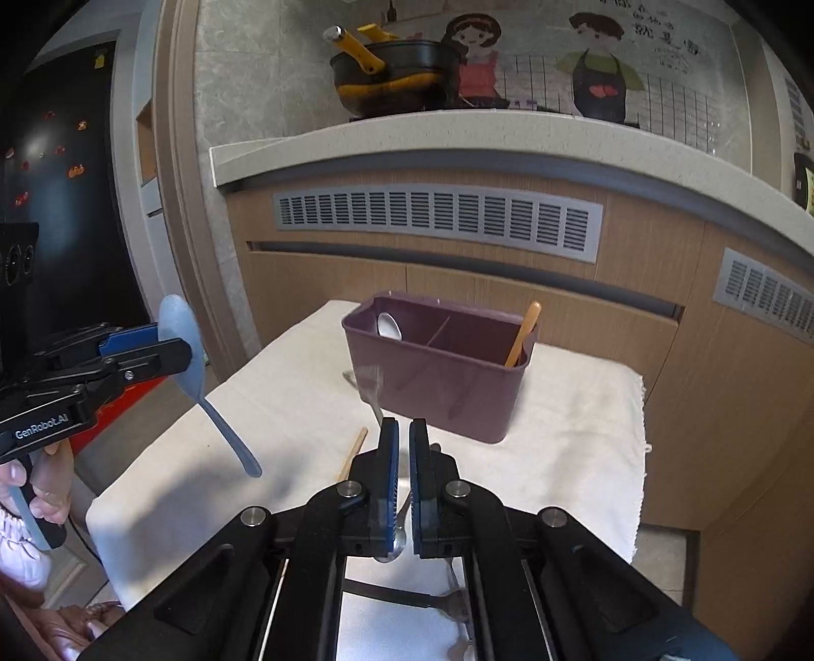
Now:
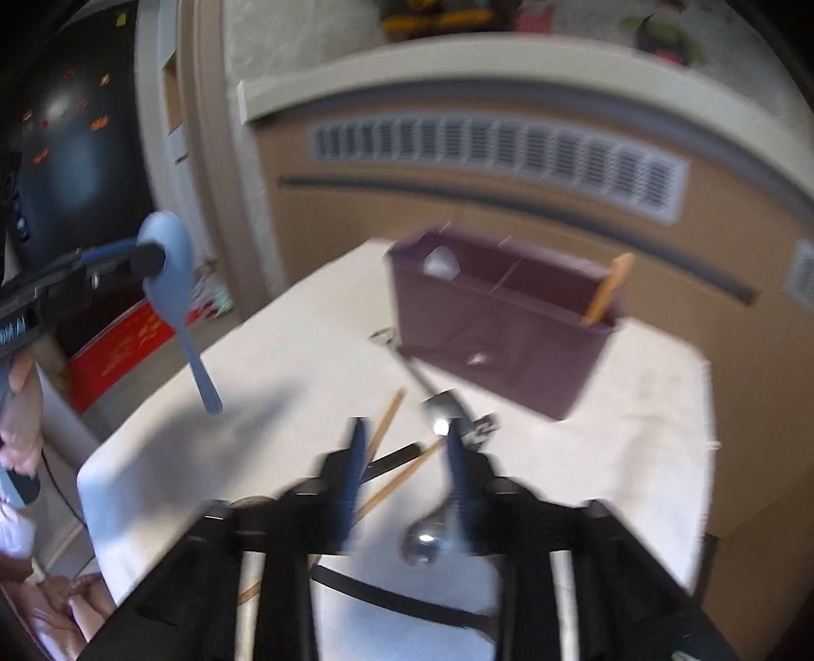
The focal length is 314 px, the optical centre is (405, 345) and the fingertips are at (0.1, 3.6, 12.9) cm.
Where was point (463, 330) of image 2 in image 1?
[410, 379]
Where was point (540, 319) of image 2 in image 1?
[470, 364]
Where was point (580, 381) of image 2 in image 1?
[508, 410]
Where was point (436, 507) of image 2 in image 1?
[397, 515]
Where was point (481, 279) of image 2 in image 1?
[421, 335]
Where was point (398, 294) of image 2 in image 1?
[356, 353]
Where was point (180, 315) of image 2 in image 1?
[197, 392]
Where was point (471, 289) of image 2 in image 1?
[413, 344]
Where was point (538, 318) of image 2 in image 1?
[468, 363]
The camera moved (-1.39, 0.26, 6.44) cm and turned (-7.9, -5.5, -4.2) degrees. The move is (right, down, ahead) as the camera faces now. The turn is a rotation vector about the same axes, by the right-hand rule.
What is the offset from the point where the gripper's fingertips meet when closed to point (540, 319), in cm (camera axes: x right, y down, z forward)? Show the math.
Same point in image 1: (470, 364)
Lens distortion: too large to triangulate
Depth by eye ≈ 18.3 cm
Right of the camera ≈ 8.4 cm
Down from the camera ≈ -1.6 cm
Offset = (right, down, depth) - fingertips = (8.4, -1.6, 18.3) - (0.1, 3.6, 12.9) = (8.3, -5.2, 5.4) cm
Between the fingers? no
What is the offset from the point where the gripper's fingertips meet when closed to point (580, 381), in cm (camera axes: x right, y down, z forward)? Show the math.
Same point in image 1: (508, 410)
Lens distortion: too large to triangulate
Depth by eye ≈ 19.3 cm
Right of the camera ≈ 12.2 cm
Down from the camera ≈ 2.5 cm
Offset = (right, down, depth) - fingertips = (12.2, 2.5, 19.3) - (0.1, 3.6, 12.9) = (12.1, -1.1, 6.4) cm
Between the fingers? no
